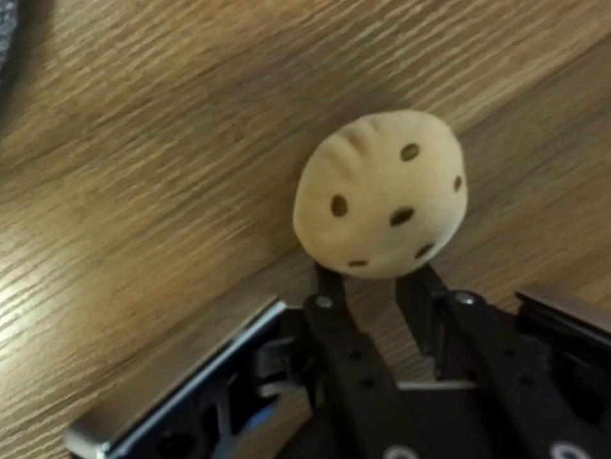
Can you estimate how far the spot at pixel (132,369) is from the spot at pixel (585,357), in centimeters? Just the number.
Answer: 15.4
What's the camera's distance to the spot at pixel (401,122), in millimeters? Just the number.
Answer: 128
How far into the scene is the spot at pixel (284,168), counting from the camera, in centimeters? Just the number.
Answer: 15.8
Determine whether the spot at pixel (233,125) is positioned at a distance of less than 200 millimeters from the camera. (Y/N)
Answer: Y
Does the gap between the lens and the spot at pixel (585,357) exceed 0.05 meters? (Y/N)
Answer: Y
